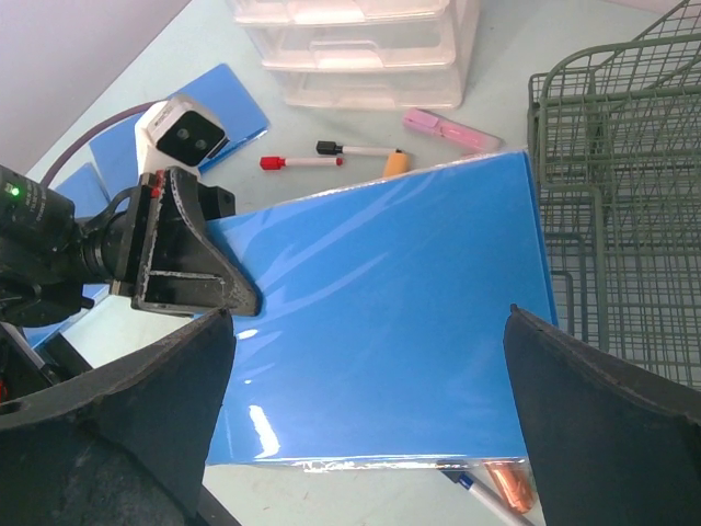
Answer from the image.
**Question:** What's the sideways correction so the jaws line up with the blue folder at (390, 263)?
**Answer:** right 1.2cm

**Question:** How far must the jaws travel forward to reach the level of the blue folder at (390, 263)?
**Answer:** 8.8cm

